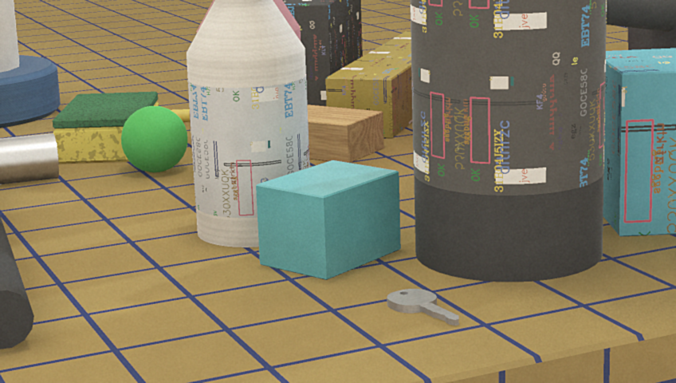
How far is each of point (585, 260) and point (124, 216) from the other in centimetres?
25.5

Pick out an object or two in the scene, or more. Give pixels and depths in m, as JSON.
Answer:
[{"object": "block", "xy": [328, 219], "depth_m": 0.627}, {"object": "key", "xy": [420, 304], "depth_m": 0.587}]

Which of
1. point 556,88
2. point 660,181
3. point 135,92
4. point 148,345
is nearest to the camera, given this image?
point 148,345

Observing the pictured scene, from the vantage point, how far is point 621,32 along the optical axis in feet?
4.291

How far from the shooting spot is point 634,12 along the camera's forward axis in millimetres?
802

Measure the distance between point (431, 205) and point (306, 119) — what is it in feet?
0.308

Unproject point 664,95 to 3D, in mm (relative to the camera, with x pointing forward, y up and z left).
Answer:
(664, 46, -155)

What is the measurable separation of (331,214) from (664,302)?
15.0cm

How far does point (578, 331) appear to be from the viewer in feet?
1.837

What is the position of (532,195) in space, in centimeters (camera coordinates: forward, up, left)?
(61.1, -0.2, -8.5)

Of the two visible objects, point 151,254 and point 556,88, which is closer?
point 556,88

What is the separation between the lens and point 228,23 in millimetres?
669

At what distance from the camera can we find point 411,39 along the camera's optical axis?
2.084ft

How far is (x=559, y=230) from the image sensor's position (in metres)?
0.619

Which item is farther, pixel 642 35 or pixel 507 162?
pixel 642 35

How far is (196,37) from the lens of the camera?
68.2 centimetres

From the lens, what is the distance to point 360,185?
2.106 feet

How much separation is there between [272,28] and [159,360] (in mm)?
196
